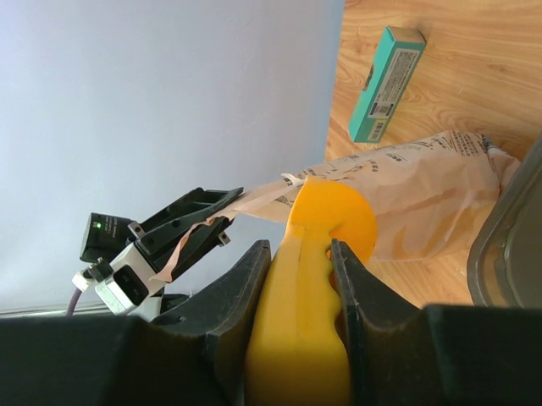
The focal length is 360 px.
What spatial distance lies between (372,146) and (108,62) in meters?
0.565

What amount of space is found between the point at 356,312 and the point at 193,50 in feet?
2.662

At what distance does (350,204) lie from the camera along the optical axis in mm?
181

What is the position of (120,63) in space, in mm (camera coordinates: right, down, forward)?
(-311, -292, 776)

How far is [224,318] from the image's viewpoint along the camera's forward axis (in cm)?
7.4

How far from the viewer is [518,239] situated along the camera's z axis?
0.269m

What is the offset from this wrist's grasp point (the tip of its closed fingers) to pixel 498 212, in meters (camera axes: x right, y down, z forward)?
(0.148, -0.011, 0.084)

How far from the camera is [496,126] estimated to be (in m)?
0.364

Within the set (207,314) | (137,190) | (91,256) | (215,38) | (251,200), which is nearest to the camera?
(207,314)

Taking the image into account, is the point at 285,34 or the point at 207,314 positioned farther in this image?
the point at 285,34

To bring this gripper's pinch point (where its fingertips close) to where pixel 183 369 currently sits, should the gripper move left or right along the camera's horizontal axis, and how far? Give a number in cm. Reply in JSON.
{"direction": "left", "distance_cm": 1.9}

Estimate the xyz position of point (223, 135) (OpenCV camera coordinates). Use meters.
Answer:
(-0.110, -0.162, 0.883)

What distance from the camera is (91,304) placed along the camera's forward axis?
910 mm

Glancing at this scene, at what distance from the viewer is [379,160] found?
301 mm

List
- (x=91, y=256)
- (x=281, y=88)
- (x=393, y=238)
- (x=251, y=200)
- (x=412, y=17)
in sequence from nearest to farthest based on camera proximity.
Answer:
(x=393, y=238) < (x=251, y=200) < (x=91, y=256) < (x=412, y=17) < (x=281, y=88)

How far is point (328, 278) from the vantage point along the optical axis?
110 millimetres

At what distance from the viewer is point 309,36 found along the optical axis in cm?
80.3

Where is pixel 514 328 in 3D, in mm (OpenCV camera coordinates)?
(22, 11, 31)

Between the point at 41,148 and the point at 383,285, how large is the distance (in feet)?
3.034

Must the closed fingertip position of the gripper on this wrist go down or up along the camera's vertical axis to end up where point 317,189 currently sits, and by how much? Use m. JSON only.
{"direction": "up", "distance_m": 0.024}

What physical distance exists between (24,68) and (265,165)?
1.769 ft

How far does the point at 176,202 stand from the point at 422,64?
377 millimetres

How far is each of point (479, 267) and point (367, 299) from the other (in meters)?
0.205

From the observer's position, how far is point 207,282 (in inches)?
43.01

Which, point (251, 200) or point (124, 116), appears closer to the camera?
point (251, 200)

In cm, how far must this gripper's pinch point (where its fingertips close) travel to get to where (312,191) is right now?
4.5

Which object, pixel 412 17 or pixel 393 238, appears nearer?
pixel 393 238
